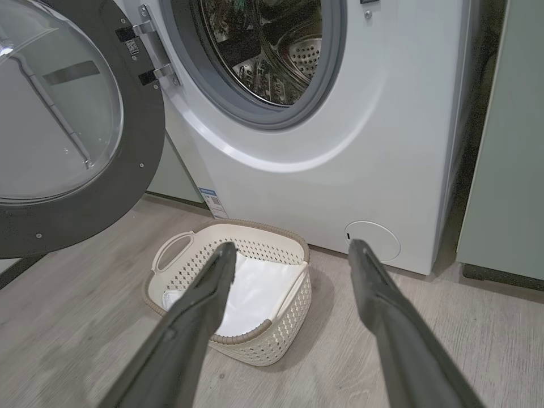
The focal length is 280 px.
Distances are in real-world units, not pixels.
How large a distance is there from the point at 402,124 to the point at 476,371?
0.389 metres

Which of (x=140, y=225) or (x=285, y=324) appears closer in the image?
(x=285, y=324)

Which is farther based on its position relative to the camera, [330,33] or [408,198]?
[408,198]

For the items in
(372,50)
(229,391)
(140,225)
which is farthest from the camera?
(140,225)

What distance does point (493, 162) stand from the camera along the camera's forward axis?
0.323m

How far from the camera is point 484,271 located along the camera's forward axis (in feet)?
1.507

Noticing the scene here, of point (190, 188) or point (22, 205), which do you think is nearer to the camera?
point (22, 205)

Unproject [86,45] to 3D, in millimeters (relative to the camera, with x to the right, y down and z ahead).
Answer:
(-283, -243, 427)

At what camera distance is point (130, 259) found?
0.862 meters

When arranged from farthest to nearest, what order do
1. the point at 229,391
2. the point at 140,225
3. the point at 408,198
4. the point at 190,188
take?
the point at 140,225 → the point at 190,188 → the point at 229,391 → the point at 408,198

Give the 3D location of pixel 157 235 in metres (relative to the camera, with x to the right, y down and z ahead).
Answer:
(-0.370, 0.103, 0.918)

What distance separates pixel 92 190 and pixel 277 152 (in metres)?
0.341

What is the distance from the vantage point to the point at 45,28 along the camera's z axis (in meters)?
0.385

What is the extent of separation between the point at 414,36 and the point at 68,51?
1.564ft

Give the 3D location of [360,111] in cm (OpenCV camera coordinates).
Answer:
(12.8, -13.3, 38.9)

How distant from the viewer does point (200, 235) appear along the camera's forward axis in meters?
0.633

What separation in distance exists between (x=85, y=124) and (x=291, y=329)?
479 millimetres

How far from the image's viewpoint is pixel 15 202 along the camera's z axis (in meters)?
0.432

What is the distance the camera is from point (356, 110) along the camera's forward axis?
15.44 inches

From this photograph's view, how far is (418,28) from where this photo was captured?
0.904ft

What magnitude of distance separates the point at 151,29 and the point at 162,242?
58.8 centimetres

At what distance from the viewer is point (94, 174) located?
1.627 feet

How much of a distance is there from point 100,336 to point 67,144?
0.454 metres
